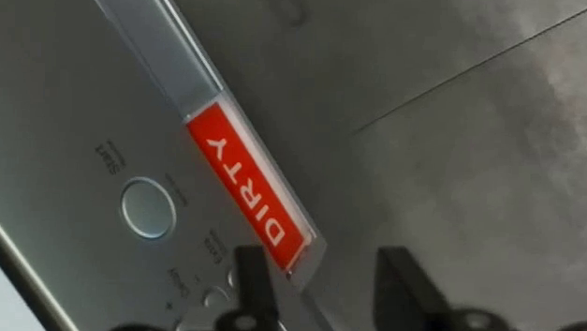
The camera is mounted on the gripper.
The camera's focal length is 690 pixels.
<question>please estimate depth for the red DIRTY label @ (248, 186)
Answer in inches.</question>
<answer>11.6</answer>
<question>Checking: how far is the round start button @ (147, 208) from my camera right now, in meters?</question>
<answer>0.228</answer>
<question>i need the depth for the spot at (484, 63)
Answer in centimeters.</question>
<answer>92.0</answer>
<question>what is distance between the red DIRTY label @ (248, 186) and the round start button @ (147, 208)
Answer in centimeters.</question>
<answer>7.3</answer>
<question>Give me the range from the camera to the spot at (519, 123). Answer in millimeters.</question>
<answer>936</answer>
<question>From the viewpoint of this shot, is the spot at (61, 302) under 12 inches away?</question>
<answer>yes</answer>
